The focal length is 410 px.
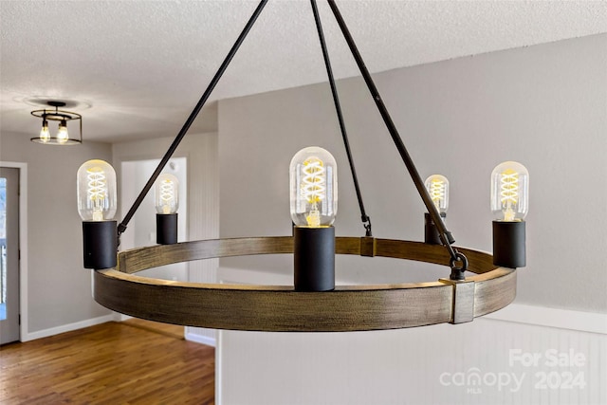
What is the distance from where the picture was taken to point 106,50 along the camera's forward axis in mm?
1890

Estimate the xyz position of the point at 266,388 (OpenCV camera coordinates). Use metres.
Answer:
(-0.23, 1.12, 2.50)

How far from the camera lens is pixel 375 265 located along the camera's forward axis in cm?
222

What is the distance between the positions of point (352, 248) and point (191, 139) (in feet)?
11.8

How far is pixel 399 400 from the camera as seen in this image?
2064mm

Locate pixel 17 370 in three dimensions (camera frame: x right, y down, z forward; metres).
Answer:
(-2.65, 1.55, 3.83)

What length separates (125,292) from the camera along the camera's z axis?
614mm

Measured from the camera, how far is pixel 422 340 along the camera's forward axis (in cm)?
203

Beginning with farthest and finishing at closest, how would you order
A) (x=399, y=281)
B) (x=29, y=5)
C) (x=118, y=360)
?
1. (x=118, y=360)
2. (x=399, y=281)
3. (x=29, y=5)

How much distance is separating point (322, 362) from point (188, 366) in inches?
83.3

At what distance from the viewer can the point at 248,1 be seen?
141 centimetres

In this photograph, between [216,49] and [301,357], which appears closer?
[216,49]

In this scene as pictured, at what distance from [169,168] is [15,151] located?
1.55 m

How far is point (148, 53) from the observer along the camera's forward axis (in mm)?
1929

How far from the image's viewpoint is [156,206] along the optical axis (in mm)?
1151

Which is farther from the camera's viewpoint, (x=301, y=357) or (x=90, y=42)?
(x=301, y=357)

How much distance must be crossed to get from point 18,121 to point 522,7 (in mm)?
4024

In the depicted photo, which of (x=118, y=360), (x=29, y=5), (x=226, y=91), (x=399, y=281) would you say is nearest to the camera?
(x=29, y=5)

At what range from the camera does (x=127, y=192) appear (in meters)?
5.23

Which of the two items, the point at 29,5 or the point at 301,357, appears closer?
the point at 29,5

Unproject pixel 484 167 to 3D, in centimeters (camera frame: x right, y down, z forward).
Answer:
(84, -16, 193)

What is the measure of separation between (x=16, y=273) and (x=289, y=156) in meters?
3.70

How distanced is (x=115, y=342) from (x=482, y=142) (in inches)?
171
